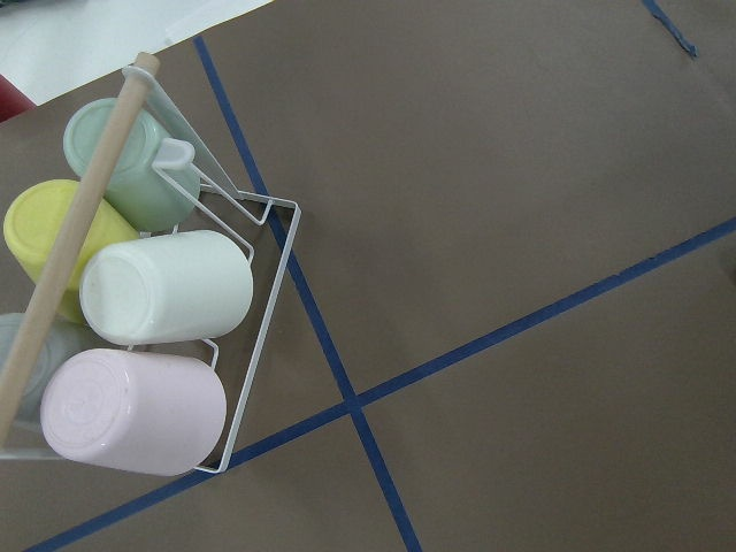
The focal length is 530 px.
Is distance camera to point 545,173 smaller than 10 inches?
No.

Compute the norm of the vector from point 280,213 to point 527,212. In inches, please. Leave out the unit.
8.4

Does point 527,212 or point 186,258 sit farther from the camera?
point 527,212

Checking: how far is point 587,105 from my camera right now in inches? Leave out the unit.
18.7

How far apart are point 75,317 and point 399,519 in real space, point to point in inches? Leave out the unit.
10.3

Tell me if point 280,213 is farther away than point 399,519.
Yes.

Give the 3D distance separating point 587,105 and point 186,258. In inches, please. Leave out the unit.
14.5

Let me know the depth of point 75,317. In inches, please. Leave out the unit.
12.9

